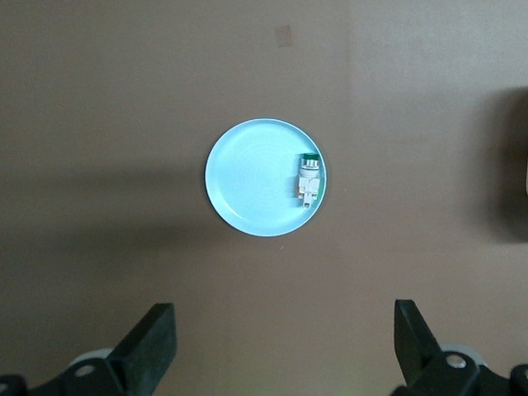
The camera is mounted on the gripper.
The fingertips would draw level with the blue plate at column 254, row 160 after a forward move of 42 cm.
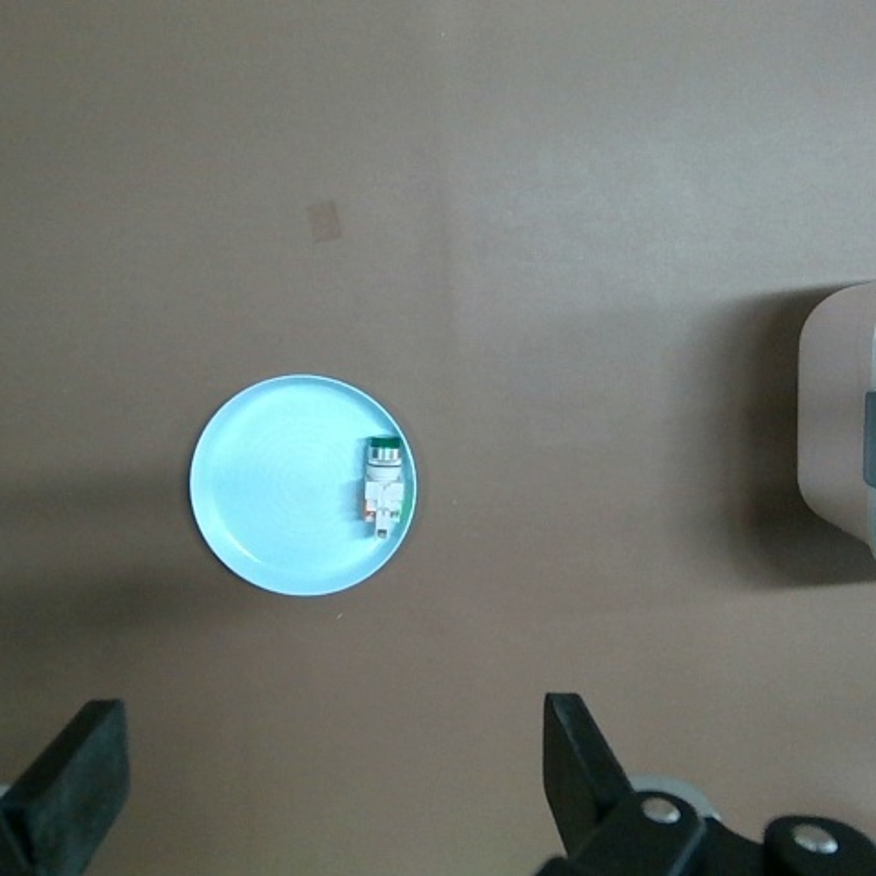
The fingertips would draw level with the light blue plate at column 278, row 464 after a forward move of 43 cm.
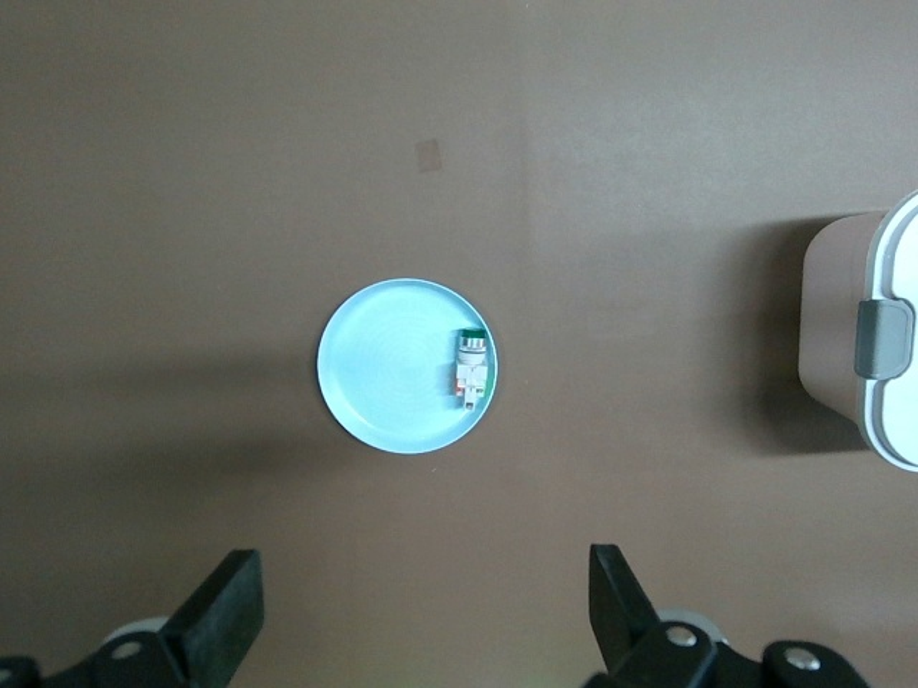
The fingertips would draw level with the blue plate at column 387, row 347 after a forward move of 42 cm.
